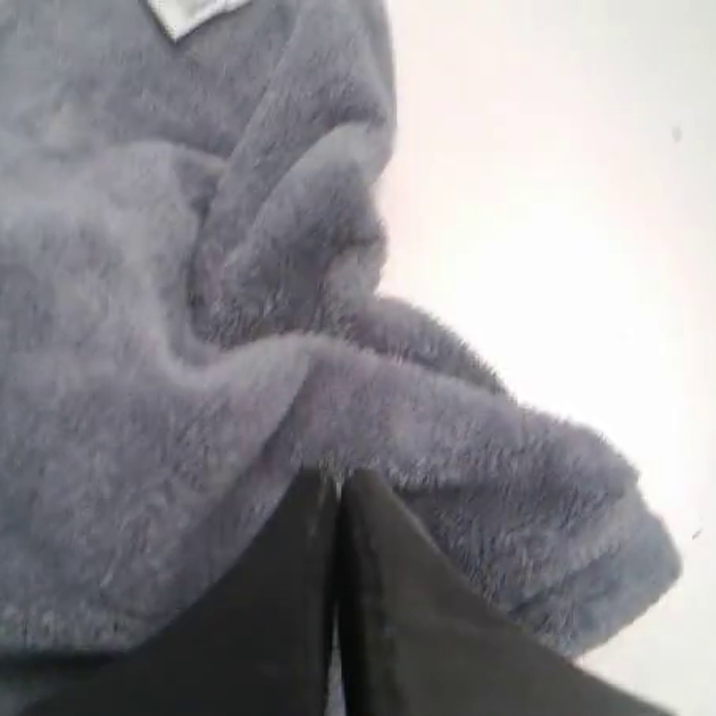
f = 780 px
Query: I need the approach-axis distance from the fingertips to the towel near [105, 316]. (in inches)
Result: Approx. 2.5 inches
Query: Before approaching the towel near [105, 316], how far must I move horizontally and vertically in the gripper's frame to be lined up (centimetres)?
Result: Left 5.0 centimetres / up 2.0 centimetres
